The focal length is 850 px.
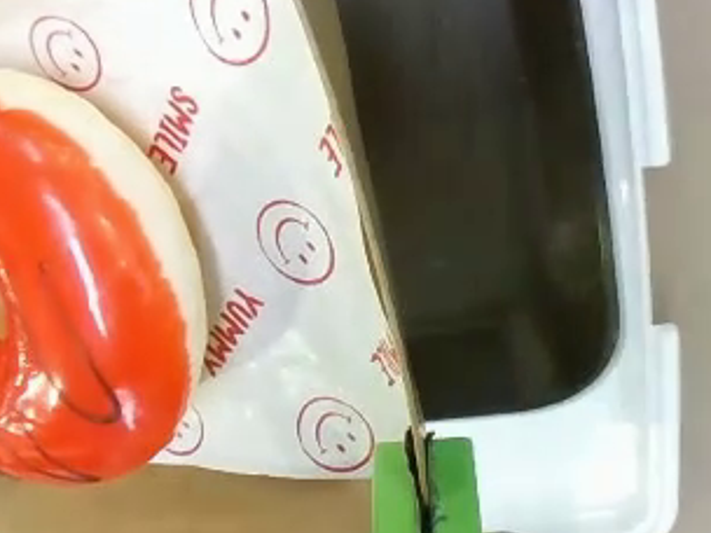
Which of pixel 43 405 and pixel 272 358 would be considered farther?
pixel 272 358

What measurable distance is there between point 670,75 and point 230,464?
0.34 meters

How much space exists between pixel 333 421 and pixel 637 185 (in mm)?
314

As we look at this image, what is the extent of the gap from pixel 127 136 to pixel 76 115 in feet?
0.05

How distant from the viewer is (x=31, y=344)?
0.15 meters

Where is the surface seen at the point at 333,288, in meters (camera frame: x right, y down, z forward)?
(-0.004, 0.004, 0.165)

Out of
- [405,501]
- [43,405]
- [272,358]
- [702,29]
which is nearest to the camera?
[405,501]

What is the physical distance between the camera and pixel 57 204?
13.8 centimetres

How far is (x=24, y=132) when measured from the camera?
14.0 centimetres

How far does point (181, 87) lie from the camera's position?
6.07 inches

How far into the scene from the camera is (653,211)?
0.47m

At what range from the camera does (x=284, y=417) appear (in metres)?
0.19

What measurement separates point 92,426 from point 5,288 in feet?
0.10

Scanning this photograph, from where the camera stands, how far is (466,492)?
13.2 cm

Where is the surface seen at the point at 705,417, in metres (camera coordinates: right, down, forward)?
(0.229, 0.100, 0.521)

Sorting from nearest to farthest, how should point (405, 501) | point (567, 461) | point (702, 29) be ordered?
point (405, 501), point (702, 29), point (567, 461)

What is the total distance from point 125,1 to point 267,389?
3.48 inches

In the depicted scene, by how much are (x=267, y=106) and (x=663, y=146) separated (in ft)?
1.08

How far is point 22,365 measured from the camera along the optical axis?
0.15 metres

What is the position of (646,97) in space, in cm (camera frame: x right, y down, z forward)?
(15.1, -8.7, 41.7)

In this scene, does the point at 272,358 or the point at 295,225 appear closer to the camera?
the point at 295,225

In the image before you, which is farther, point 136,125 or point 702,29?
point 702,29

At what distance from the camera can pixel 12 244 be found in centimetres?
14.2
